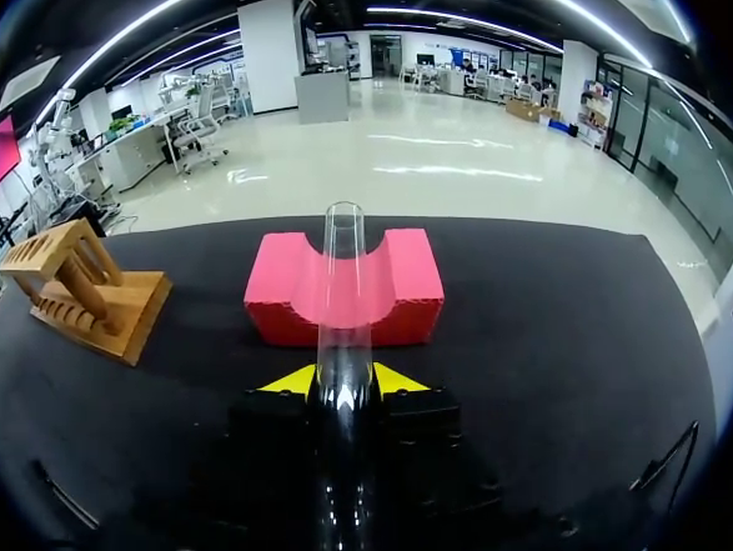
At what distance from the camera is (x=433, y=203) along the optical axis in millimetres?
1707

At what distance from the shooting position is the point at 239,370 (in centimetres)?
11.2

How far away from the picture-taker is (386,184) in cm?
188.1

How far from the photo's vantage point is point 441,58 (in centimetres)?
447.8

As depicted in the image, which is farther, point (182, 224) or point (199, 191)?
point (199, 191)

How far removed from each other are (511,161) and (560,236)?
282.3 centimetres

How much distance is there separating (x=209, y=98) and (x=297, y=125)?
1335 millimetres

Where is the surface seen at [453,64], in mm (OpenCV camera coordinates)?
(2132, -4897, 4443)

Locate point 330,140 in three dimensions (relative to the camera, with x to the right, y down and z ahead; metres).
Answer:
(-0.380, -1.470, 2.593)

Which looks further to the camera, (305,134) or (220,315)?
(305,134)

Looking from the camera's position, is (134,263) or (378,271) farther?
(134,263)

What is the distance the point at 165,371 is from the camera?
4.17 inches

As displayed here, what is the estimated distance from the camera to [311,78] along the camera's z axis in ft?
8.674

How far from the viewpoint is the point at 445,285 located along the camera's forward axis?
152 mm

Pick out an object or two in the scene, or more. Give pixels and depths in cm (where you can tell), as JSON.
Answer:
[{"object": "pink block", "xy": [407, 285], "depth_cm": 10.3}, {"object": "clear test tube", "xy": [341, 269]}]

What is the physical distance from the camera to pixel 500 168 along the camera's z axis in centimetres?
218.2

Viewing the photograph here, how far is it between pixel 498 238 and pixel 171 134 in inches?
141.06

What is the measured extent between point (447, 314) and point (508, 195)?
2132 mm
